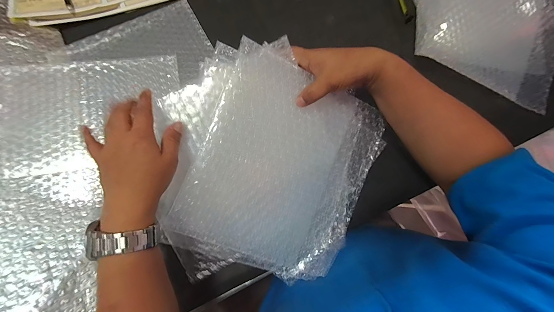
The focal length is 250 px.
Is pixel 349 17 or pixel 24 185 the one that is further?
pixel 349 17

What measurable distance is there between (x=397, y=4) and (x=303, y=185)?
0.39 m

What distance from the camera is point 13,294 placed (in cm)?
30.3

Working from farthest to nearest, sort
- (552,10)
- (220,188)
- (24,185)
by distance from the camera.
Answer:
(552,10)
(24,185)
(220,188)

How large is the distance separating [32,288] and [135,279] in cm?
18.2

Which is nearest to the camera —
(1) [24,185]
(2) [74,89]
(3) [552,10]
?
(1) [24,185]

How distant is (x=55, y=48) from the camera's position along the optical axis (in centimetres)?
42.9

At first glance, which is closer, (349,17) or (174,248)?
(174,248)

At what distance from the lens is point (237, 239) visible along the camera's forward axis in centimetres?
32.4

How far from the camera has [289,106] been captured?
32.7cm

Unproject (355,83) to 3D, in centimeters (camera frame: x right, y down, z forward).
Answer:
(9.8, -9.0, 31.1)

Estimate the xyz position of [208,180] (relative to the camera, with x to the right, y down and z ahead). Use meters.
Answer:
(-0.083, 0.030, 0.304)

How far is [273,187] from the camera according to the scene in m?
0.32

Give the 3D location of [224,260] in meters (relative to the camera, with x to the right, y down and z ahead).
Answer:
(-0.070, 0.141, 0.335)

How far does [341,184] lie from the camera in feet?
1.18

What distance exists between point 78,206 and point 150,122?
191 mm

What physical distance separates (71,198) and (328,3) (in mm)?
538

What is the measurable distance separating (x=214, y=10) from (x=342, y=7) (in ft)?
0.78

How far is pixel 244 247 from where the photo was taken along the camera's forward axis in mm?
329

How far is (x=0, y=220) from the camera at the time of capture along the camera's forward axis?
0.33m

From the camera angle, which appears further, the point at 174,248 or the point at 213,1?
the point at 213,1

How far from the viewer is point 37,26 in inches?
17.04

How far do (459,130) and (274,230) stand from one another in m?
0.26
